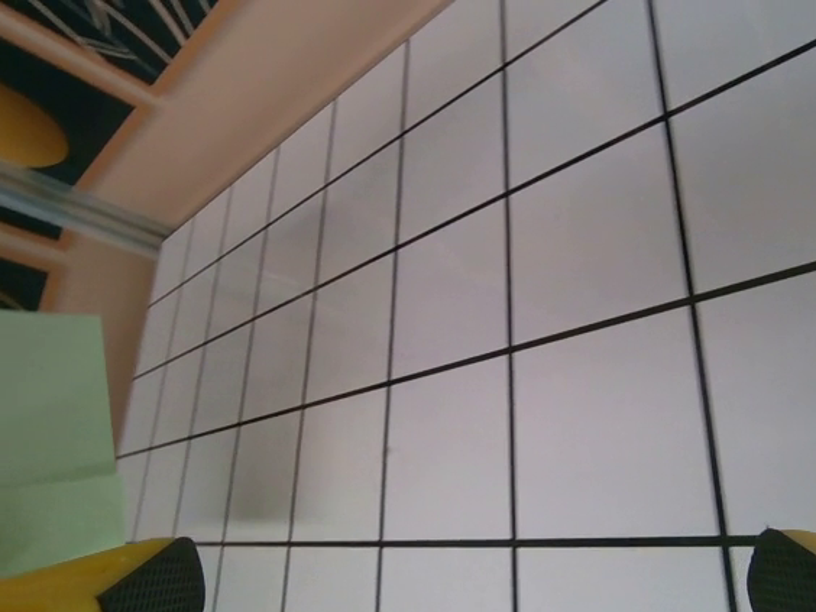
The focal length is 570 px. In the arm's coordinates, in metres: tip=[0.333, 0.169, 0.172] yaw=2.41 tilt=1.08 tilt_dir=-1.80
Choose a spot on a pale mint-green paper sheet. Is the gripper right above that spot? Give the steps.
Pale mint-green paper sheet: at (60, 483)
Going straight down, the gripper lands at: (780, 582)
Error right in the image ≈ -0.283 m
Error up in the image ≈ 0.053 m
Image right, in the arm's axes = (cos(yaw), sin(yaw)) = (cos(2.41), sin(2.41)) = (-0.744, 0.668)
Image up, in the arm's axes = (-sin(yaw), cos(yaw)) = (-0.668, -0.744)
Move = error right × image right + error up × image up = -0.283 × (-0.744, 0.668) + 0.053 × (-0.668, -0.744) = (0.175, -0.228) m
New position = tip + move = (0.333, 0.169) + (0.175, -0.228) = (0.508, -0.059) m
Length of the move = √(0.175² + (-0.228)²) = 0.287 m
Lined up (within 0.02 m)? 0.287 ≥ 0.02, so no
